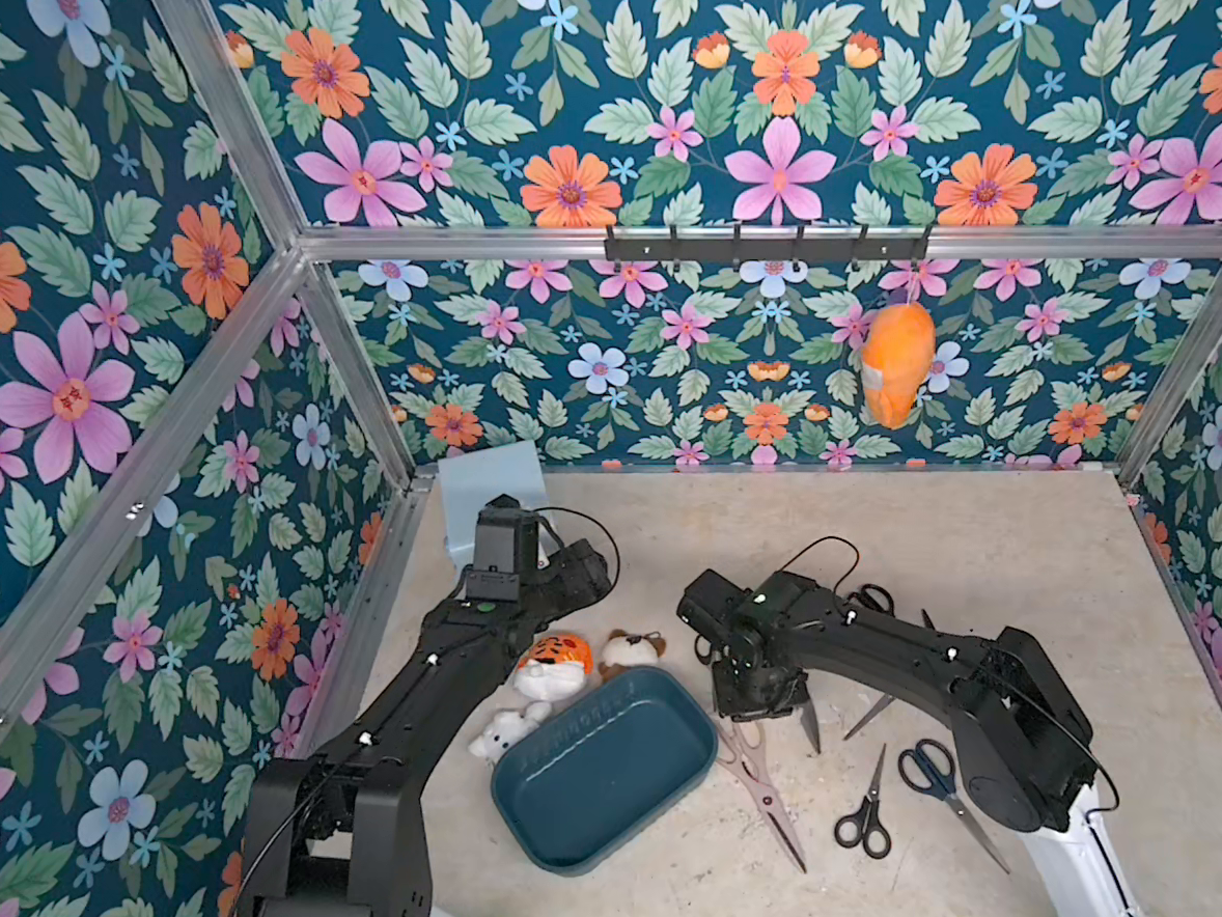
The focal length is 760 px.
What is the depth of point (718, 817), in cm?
87.9
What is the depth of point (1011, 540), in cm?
114.2
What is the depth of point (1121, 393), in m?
1.157
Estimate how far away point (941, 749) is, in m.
0.927
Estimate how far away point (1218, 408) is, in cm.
105.4
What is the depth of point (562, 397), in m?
1.159
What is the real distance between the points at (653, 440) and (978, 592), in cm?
55.5
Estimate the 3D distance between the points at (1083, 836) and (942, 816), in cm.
31.1
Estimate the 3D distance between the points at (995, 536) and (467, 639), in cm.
81.9
